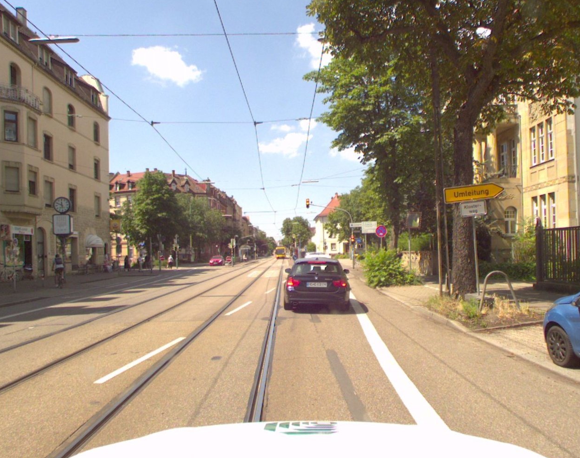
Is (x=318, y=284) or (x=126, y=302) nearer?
(x=318, y=284)

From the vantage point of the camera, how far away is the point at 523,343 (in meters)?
7.66

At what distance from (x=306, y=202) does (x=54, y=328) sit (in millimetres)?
32762

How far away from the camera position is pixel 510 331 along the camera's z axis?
8760 mm

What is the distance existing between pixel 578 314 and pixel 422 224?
19.6 meters

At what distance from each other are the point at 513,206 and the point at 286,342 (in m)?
24.2

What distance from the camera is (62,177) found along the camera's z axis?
3601 centimetres

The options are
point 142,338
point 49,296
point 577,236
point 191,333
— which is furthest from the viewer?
point 49,296

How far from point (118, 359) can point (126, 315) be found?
18.4 ft

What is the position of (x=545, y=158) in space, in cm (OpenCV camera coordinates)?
(1420, -381, 2498)

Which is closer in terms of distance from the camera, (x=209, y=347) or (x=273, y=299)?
(x=209, y=347)

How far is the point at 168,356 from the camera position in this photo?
682 cm

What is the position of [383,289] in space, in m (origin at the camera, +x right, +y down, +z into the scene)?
(4.11, 2.65, 19.66)

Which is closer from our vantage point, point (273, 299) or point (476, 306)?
point (476, 306)

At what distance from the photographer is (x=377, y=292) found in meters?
19.0

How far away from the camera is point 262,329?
9.11 metres

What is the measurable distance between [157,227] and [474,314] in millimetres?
56699

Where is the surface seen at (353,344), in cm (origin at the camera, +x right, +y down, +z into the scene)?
(106, 190, 732)

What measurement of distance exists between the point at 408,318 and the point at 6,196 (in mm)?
26801

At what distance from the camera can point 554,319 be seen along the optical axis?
20.0 ft

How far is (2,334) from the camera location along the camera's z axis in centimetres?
948

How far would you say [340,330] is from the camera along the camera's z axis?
881 centimetres

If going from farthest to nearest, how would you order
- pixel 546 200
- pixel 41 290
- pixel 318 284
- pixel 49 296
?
pixel 546 200 > pixel 41 290 > pixel 49 296 > pixel 318 284
